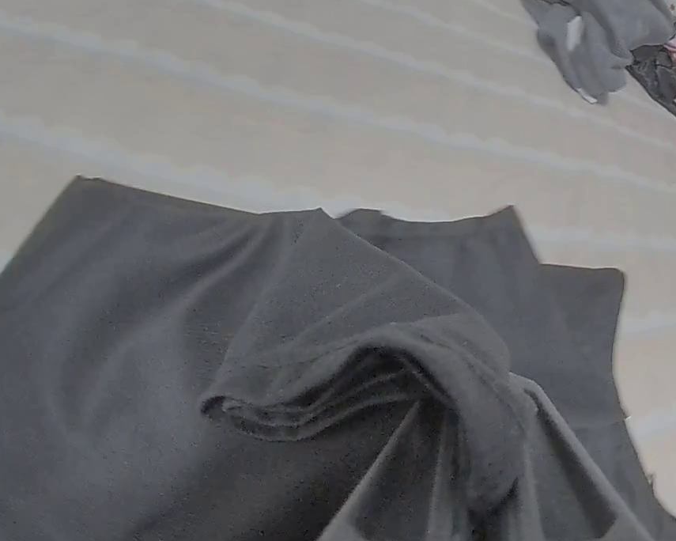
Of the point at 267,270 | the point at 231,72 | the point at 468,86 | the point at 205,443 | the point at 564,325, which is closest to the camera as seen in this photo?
the point at 205,443

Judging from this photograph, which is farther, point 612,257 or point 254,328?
point 612,257

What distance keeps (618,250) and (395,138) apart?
0.210 meters

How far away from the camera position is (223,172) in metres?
0.242

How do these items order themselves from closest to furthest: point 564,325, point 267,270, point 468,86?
point 267,270, point 564,325, point 468,86

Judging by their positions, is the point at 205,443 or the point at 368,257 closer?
the point at 205,443

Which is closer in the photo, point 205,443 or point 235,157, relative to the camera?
point 205,443

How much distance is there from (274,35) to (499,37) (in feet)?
0.810

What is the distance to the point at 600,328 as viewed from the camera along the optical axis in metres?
0.242

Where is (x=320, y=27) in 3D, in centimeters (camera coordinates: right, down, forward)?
(-2.5, -19.4, 30.7)

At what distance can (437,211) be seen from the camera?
265mm

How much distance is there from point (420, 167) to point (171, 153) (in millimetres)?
159

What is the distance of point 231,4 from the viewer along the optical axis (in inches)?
11.50

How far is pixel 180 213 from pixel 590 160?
34.4 centimetres

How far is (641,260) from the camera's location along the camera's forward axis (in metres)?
0.293

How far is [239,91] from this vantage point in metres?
0.265

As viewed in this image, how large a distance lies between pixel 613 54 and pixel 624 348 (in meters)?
0.315

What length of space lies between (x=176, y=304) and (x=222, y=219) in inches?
1.83

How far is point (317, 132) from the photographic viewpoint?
267mm

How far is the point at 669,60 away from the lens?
0.418m

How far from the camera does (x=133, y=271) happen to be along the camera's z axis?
0.620ft

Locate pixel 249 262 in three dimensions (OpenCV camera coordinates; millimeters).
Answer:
(-41, -3, 200)

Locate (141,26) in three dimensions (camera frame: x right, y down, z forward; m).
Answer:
(-0.152, -0.160, 0.264)
